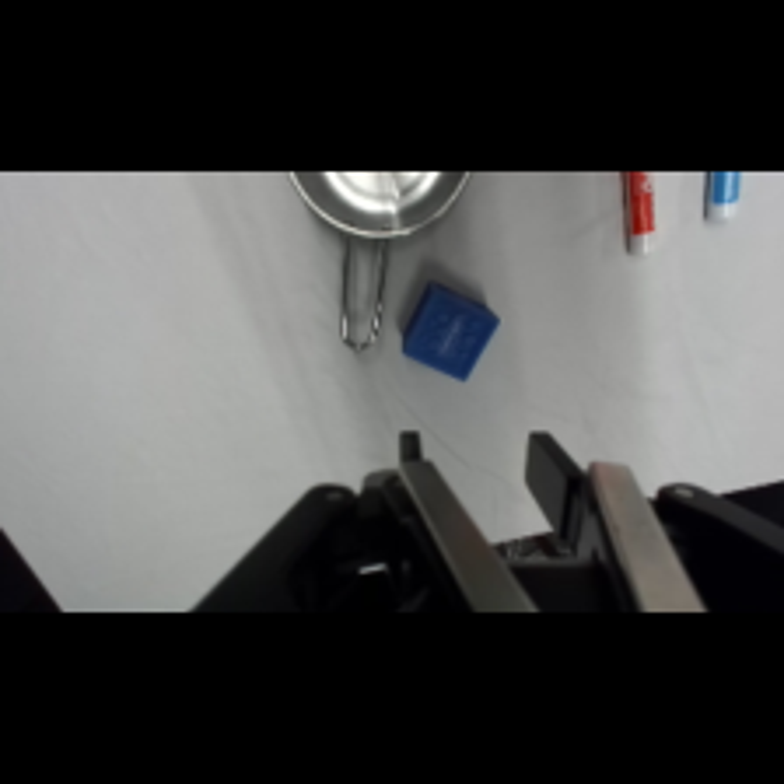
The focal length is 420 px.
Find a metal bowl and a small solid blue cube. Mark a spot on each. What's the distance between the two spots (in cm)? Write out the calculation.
Metal bowl: at (376, 204), depth: about 33.4 cm
Small solid blue cube: at (446, 334), depth: about 32.6 cm
Offset in the image plane: about 11.7 cm
Depth offset = 33.4 - 32.6 = 0.8 cm
Distance = sqrt(offset in the image plane^2 + depth offset^2) = sqrt(11.7^2 + 0.8^2) = 11.7 cm
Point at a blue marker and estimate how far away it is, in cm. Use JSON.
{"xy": [715, 204], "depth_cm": 32.4}
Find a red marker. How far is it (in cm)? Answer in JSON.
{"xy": [642, 197], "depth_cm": 32.0}
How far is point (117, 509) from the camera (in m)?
0.444
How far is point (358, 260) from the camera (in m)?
0.353
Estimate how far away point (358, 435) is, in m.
0.411
